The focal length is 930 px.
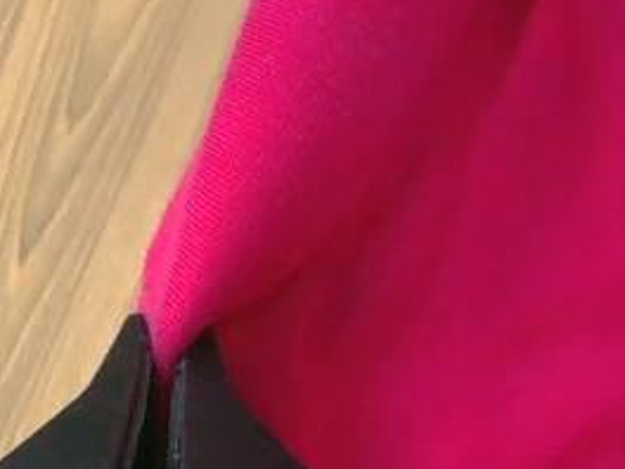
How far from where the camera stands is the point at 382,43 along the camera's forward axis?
156 mm

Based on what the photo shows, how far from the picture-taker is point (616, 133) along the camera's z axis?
19.1 centimetres

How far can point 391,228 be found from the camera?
0.183m

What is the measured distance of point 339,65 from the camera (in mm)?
150

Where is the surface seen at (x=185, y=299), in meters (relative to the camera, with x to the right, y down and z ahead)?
(-0.019, 0.009, 0.134)

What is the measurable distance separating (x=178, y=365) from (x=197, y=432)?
26 mm

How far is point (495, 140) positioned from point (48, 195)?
0.501 ft

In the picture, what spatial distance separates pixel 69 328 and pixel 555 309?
151mm

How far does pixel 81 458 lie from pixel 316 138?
0.075 meters

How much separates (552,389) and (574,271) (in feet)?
0.078

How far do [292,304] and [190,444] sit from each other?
8.0 cm

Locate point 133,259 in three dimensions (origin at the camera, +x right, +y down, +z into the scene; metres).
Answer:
(-0.053, 0.007, 0.270)

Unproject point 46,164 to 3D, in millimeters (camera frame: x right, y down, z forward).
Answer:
(-85, -22, 287)

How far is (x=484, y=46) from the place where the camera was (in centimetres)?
18.8

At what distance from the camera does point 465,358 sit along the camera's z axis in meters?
0.189

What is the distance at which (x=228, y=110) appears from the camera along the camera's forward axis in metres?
0.140

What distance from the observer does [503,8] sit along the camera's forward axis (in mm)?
189

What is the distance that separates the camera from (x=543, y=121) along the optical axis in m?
0.192
